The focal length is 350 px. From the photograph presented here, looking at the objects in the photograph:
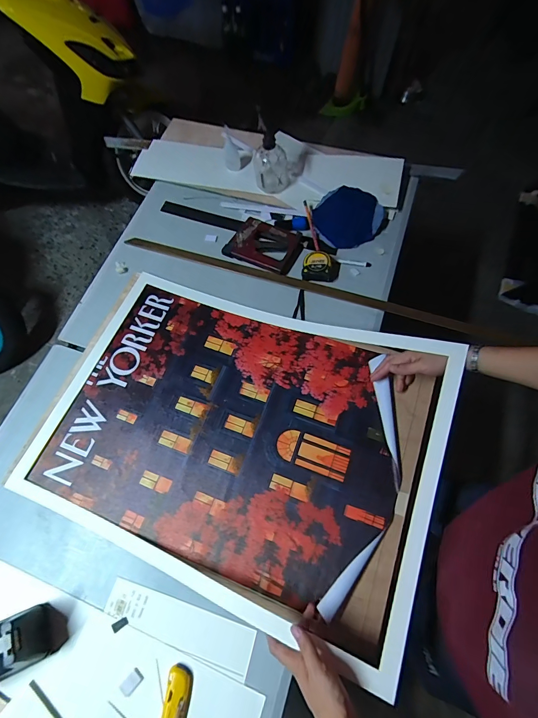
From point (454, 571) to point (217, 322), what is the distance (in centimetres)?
62.0

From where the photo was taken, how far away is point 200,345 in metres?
0.782

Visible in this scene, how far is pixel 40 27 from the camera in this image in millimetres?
1220

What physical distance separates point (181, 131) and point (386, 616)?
1314mm

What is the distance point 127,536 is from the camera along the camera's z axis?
0.629m

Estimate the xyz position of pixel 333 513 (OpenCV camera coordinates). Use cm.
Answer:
(11.6, 27.9, 63.5)

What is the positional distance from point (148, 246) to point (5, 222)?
1.511 meters

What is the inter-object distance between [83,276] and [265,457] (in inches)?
58.46

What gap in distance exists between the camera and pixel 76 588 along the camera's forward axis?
618mm

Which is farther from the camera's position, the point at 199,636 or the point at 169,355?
the point at 169,355

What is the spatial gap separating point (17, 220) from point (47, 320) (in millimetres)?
680

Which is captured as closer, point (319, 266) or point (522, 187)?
point (319, 266)

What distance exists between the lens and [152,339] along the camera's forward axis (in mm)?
790

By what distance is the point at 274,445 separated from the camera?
68.9cm

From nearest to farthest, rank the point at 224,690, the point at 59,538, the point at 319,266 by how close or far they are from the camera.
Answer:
the point at 224,690, the point at 59,538, the point at 319,266

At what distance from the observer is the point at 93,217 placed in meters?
1.860

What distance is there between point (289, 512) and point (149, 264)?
2.153 feet

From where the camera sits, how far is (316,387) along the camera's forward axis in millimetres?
731

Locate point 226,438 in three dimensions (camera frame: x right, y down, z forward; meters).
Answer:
(-0.084, 0.159, 0.699)

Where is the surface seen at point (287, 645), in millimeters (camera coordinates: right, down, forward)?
(26, 408, 500)

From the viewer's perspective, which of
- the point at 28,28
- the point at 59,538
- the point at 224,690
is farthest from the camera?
the point at 28,28

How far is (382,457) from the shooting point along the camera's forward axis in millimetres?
666

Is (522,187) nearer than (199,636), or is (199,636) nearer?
(199,636)
